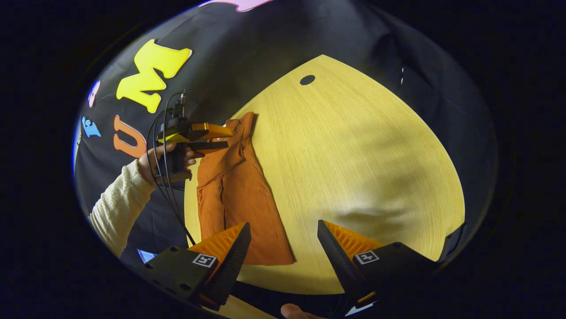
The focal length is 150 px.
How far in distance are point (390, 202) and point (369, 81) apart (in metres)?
0.294

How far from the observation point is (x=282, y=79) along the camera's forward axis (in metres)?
0.456

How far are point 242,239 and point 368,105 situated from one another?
0.316m

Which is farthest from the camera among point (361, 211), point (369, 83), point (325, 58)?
point (325, 58)

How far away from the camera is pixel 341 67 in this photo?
0.980ft

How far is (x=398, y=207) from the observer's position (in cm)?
14.8

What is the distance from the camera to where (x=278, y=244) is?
24.5 centimetres

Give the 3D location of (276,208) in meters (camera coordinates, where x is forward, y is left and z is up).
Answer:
(0.285, 0.015, -0.109)

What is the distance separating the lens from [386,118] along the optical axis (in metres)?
0.196

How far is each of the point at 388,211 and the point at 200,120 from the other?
70.6 cm

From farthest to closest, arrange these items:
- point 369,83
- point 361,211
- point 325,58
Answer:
point 325,58, point 369,83, point 361,211

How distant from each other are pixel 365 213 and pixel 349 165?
96 mm

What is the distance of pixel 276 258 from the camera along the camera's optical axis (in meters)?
0.233

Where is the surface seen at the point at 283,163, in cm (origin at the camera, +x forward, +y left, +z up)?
(31.8, 0.1, -0.1)

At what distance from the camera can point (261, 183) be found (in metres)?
0.330

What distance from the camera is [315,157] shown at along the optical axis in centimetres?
27.1

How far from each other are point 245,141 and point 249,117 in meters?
0.104

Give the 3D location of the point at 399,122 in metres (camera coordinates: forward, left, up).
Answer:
(0.178, -0.203, 0.082)

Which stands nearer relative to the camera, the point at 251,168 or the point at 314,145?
the point at 314,145

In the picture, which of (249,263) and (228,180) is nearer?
(249,263)

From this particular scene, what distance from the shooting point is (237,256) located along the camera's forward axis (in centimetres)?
8.6

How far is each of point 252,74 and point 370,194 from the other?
1.758 feet

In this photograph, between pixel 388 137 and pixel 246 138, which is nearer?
pixel 388 137
